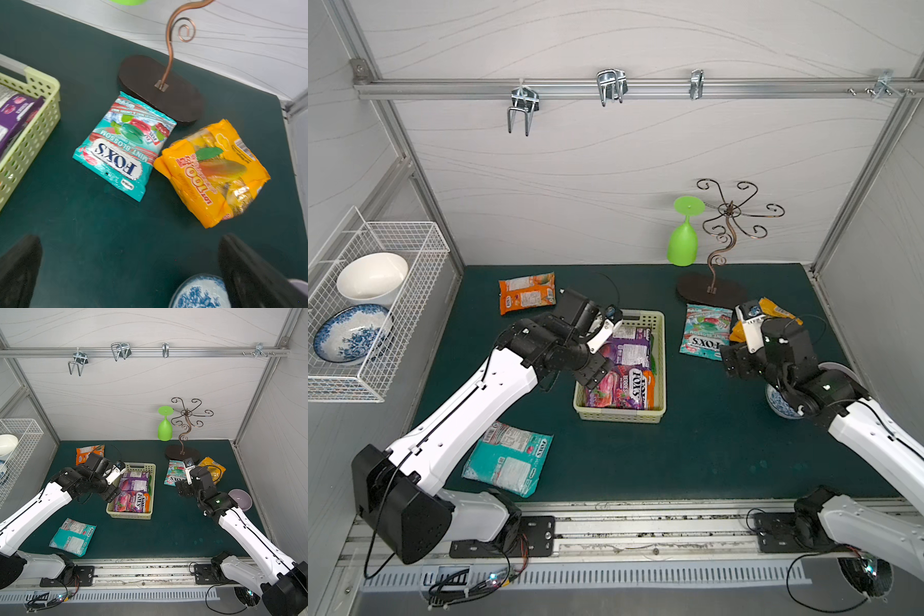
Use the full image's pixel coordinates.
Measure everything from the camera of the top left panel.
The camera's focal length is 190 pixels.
the mint packet near (x=125, y=147) length - 0.18 m.
the mint packet near (x=125, y=147) physical width - 0.13 m.
depth of the mint packet near (x=125, y=147) - 0.35 m.
